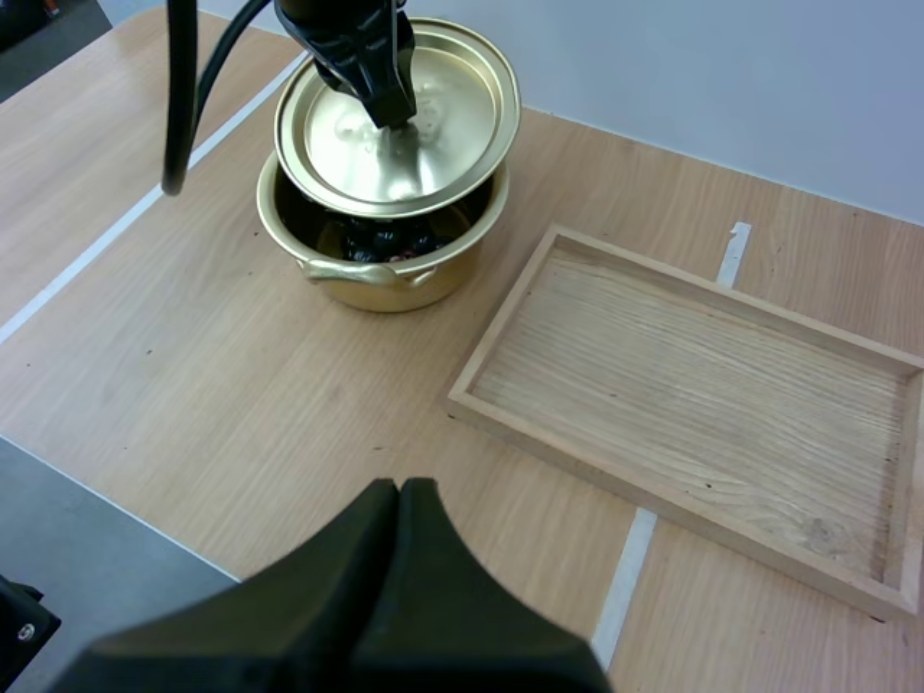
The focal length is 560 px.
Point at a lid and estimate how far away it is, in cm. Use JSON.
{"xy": [361, 169], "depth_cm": 35.2}
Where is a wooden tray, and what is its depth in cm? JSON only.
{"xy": [739, 417], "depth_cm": 34.5}
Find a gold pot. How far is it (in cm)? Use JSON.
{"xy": [383, 288], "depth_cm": 34.2}
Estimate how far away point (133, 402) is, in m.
0.366
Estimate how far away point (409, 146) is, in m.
0.351
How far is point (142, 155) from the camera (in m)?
0.493
